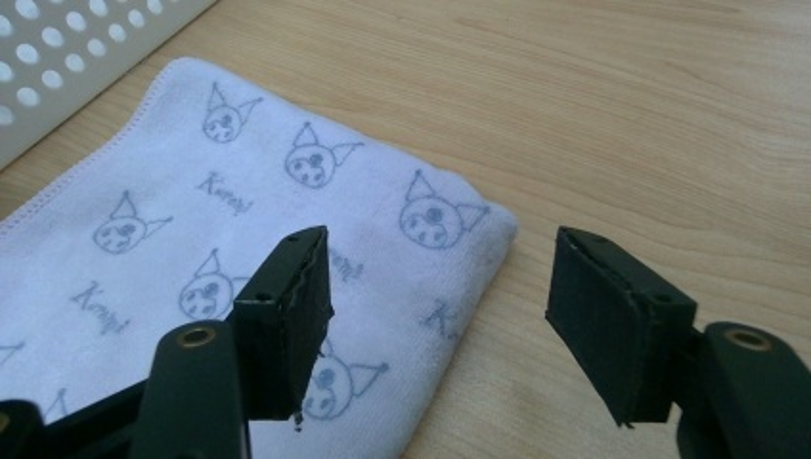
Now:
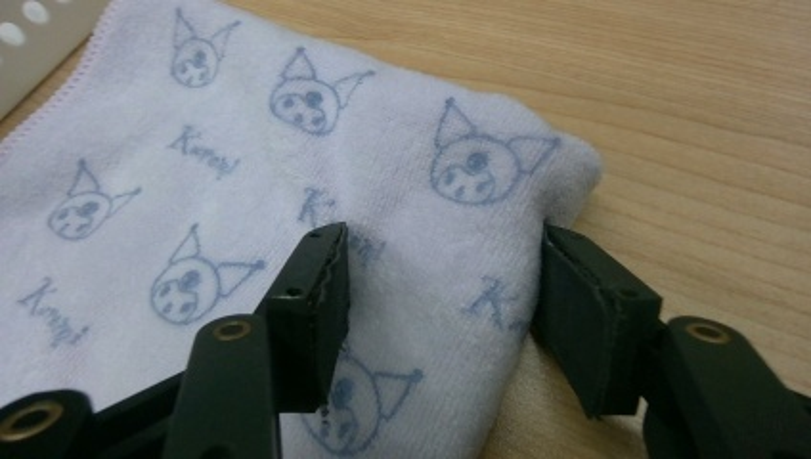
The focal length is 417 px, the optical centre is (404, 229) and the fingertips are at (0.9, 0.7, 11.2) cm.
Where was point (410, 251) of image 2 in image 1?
[384, 276]
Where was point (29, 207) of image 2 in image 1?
[77, 224]
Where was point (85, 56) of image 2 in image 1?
[137, 111]
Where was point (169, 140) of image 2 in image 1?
[197, 182]
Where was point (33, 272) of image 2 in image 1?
[82, 276]
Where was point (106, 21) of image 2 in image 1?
[156, 86]
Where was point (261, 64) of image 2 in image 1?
[277, 133]
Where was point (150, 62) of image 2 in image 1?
[187, 119]
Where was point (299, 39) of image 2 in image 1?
[307, 115]
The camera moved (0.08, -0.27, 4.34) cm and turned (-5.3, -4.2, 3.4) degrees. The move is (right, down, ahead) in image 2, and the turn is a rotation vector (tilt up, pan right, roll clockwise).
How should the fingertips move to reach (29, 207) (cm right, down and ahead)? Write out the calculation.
Match in image 1: (77, 224)
Lens distortion: small
Without the rotation = (77, 224) rotated by (5.3, 4.2, -3.4) degrees = (122, 204)
Shift in x = 122 - 29 = 93 px
Pixels from centre = 122 - 404 = -282 px
Depth = (focal length * move right - pixels from centre * move ahead) / shift = (417 * 0.08 - (-282) * 4.34) / 93 = (33.36 - (-1223.88)) / 93 = 1257.24 / 93 = 13.5 cm
Right of the camera ~ -12.3 cm
Down from the camera ~ -0.7 cm
Offset = (right, down, depth) - fingertips = (-12.3, -0.7, 13.5) - (0.9, 0.7, 11.2) = (-13.2, -1.4, 2.3) cm
Would the fingertips close on that exact spot? no
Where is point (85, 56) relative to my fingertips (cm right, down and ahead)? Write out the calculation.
Match in image 1: (137, 111)
Lens distortion: small
Without the rotation = (137, 111) rotated by (5.3, 4.2, -3.4) degrees = (164, 89)
Shift in x = 164 - 85 = 79 px
Pixels from centre = 164 - 404 = -240 px
Depth = (focal length * move right - pixels from centre * move ahead) / shift = (417 * 0.08 - (-240) * 4.34) / 79 = (33.36 - (-1041.6)) / 79 = 1074.96 / 79 = 13.6 cm
Right of the camera ~ -10.6 cm
Down from the camera ~ -5.7 cm
Offset = (right, down, depth) - fingertips = (-10.6, -5.7, 13.6) - (0.9, 0.7, 11.2) = (-11.5, -6.4, 2.4) cm
Would the fingertips close on that exact spot? no
